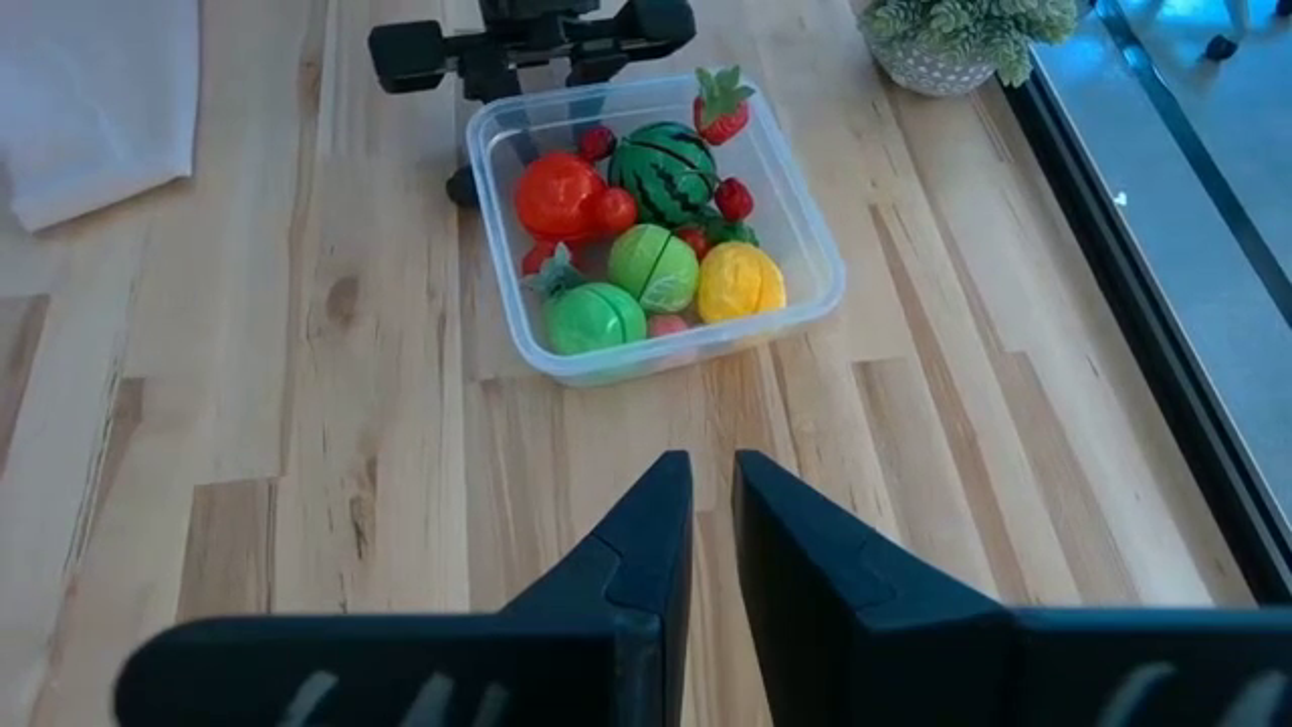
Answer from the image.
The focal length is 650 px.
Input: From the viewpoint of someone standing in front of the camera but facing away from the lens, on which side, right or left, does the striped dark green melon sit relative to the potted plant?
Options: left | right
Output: left
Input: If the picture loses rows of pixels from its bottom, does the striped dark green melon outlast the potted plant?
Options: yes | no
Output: no
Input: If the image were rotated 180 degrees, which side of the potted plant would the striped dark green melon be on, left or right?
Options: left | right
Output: right
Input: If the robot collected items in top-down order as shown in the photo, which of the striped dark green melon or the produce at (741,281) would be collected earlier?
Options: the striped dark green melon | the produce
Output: the striped dark green melon
